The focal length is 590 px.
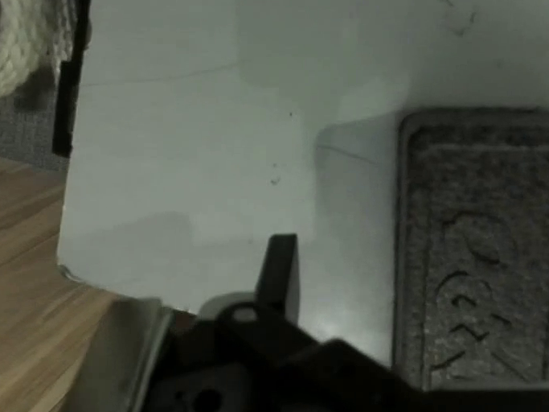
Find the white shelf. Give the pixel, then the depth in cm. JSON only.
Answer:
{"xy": [178, 143], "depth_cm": 19.9}

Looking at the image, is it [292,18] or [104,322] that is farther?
[292,18]

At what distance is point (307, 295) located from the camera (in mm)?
203

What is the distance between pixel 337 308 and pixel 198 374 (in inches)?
3.71

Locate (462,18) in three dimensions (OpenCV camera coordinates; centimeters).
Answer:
(5.6, -5.6, 16.9)

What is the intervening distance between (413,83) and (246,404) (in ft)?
0.35

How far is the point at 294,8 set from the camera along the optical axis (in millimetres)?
179

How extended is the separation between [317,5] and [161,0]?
0.160 ft

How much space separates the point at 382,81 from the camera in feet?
0.59

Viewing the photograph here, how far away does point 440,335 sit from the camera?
0.18 m

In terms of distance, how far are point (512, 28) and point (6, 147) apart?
1221 mm

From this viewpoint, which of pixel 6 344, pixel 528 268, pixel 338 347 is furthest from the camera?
pixel 6 344

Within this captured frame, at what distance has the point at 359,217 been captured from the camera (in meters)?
0.19

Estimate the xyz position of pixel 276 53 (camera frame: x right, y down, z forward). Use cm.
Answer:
(0.1, -4.7, 18.4)

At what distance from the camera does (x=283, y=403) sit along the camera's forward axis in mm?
96

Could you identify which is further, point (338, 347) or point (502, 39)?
point (502, 39)

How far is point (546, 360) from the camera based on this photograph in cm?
17.3

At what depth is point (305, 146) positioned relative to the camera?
0.623 feet
